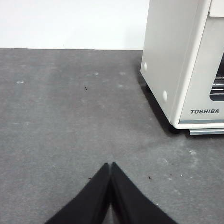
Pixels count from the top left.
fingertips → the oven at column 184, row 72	0.199 m
